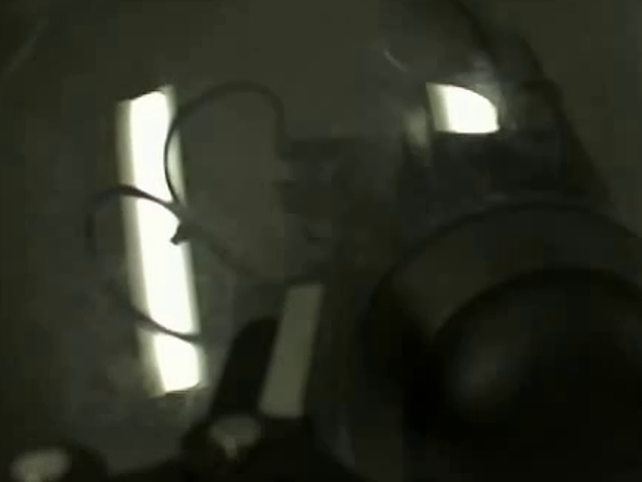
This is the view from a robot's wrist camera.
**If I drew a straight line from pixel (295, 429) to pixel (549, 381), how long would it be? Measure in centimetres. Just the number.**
5

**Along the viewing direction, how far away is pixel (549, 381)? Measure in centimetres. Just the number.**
15

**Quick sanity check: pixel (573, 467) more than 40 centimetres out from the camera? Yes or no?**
no

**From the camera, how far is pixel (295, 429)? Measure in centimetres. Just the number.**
12

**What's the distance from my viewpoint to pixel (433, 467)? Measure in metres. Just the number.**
0.16

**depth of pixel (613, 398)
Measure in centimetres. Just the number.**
15

